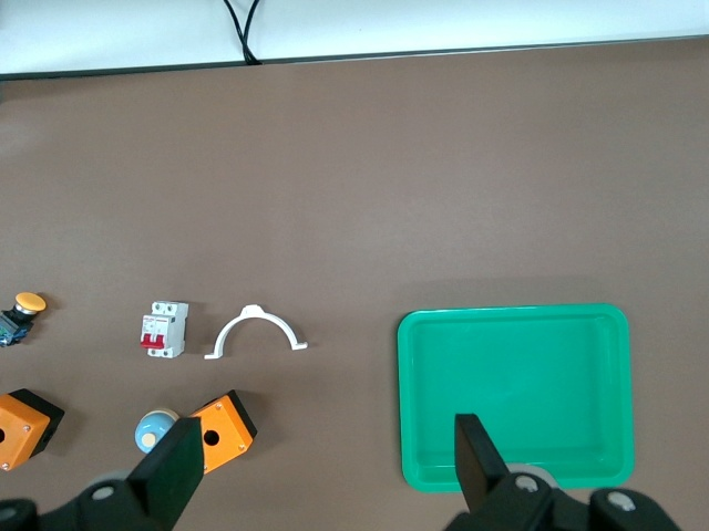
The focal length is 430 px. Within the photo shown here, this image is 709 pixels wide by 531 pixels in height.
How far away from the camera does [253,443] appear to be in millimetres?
649

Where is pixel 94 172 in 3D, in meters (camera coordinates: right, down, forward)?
(-0.405, -0.147, 0.656)

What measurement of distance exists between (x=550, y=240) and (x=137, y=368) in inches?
25.83

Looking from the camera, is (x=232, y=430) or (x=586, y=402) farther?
(x=586, y=402)

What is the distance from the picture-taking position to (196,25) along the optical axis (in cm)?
65.0

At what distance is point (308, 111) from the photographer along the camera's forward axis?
651 mm

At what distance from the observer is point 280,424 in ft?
2.124

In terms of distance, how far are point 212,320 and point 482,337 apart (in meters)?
0.409

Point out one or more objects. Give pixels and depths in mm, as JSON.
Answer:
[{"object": "green tray", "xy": [526, 387], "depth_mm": 640}]

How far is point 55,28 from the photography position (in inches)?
25.78

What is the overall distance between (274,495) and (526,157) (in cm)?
63.9

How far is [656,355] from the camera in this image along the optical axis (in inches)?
25.14

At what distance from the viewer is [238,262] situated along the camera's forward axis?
0.651 m

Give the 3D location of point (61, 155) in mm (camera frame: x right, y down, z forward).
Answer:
(-457, -173, 657)

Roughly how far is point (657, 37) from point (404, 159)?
42.6cm

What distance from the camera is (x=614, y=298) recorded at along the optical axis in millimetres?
641

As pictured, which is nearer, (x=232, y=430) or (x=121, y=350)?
(x=232, y=430)
